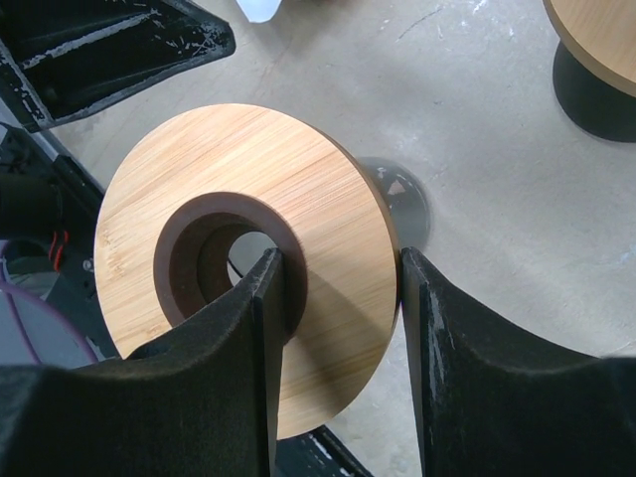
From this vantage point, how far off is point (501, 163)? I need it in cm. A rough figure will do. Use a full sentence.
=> From the lens, point (501, 163) is about 27cm away.
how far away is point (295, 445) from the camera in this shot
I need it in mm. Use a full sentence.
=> Point (295, 445) has a depth from the camera of 333mm.
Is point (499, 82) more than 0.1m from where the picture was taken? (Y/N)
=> Y
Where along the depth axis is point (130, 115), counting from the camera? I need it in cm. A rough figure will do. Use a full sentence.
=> The camera is separated from point (130, 115) by 41cm.
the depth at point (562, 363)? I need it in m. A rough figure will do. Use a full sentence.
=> Point (562, 363) sits 0.07m from the camera.
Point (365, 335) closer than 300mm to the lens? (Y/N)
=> Y
